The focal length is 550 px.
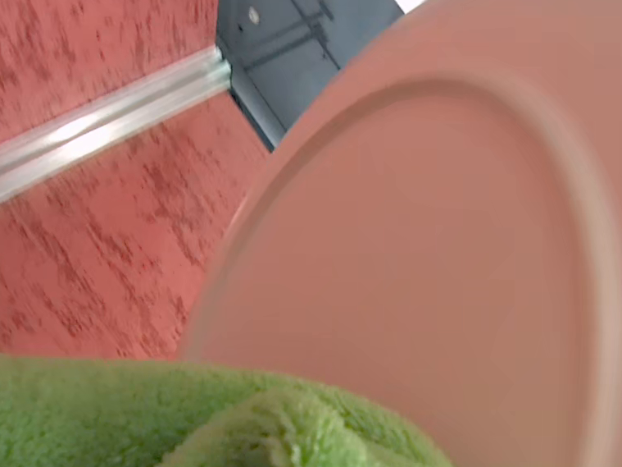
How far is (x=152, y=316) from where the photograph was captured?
26.57 inches

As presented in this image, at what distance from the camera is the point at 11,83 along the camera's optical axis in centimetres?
61.2

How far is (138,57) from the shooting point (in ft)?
2.289

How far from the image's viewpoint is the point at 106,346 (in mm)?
654

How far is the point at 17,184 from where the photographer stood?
695mm

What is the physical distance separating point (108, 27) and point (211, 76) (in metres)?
0.169

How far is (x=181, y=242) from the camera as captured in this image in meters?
0.714

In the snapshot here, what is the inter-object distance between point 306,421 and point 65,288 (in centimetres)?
65.7

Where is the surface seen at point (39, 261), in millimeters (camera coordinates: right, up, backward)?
(-304, -36, -675)

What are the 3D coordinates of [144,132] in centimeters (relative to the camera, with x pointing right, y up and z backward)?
(-20.3, 11.2, -75.5)

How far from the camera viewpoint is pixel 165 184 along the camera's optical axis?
736 millimetres

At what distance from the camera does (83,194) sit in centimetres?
71.3

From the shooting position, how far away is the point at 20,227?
68.6 cm

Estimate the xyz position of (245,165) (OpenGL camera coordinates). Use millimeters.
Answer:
(-81, 78, -766)
